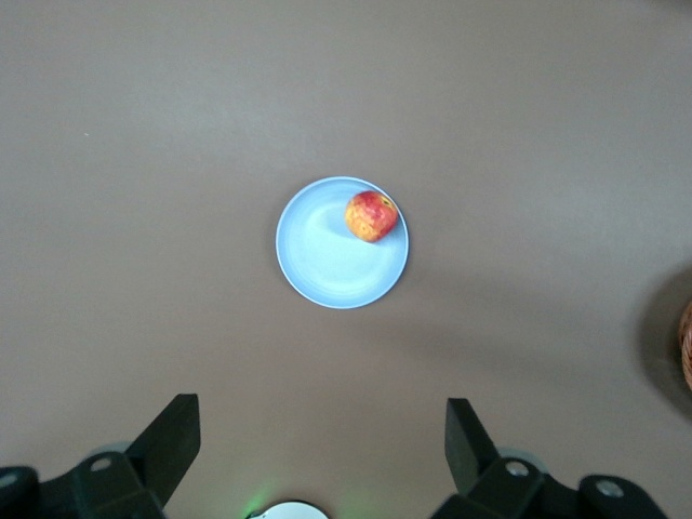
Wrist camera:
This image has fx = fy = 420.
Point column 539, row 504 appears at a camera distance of 4 inches.
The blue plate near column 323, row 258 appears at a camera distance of 26 inches.
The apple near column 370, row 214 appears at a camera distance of 22 inches.
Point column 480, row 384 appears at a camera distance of 27 inches.
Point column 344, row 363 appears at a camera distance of 27 inches.
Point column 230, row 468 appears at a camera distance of 29 inches.
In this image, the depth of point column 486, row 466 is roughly 4 inches.
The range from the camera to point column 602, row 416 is 27 inches.
